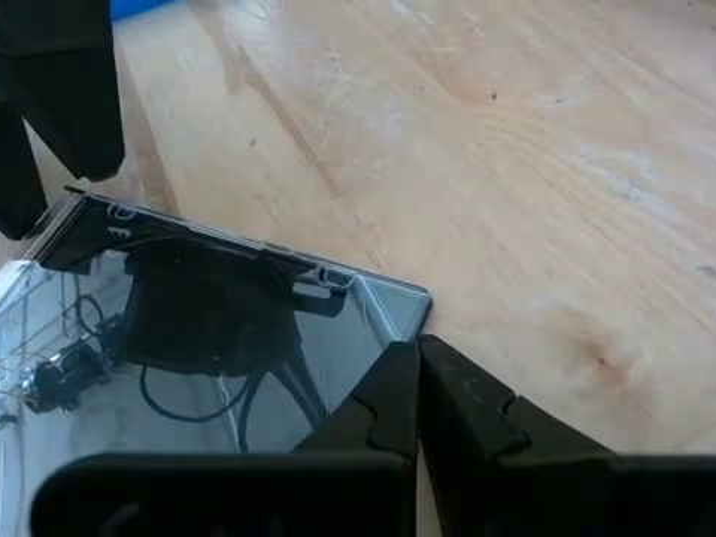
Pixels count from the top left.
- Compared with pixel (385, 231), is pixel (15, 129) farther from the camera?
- Yep.
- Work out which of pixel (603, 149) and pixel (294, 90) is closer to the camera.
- Pixel (603, 149).
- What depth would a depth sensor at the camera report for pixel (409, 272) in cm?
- 12.0 cm.
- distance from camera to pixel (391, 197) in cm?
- 13.4 cm.
